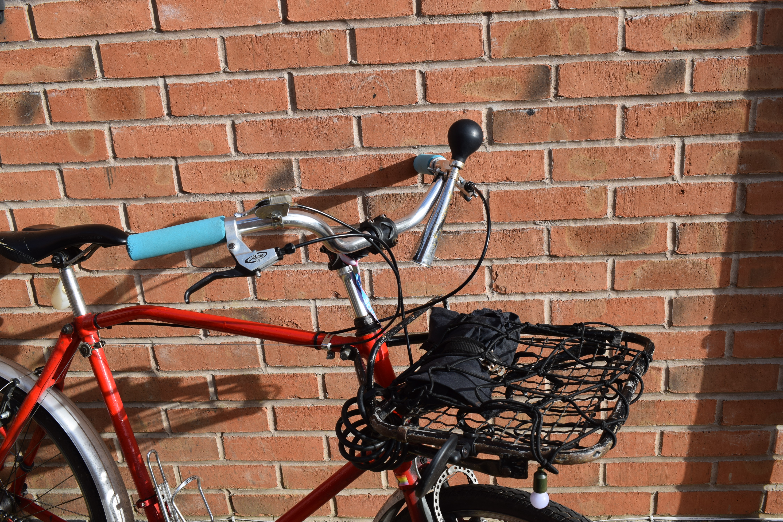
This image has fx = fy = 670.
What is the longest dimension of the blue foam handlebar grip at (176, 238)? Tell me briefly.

Estimated 5.0 inches.

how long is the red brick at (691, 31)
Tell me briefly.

8.7 inches, roughly.

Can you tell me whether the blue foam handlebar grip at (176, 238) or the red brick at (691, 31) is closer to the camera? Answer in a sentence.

Pretty sure it's the blue foam handlebar grip.

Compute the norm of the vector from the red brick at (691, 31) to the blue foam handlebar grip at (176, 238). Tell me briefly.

About 35.6 inches apart.

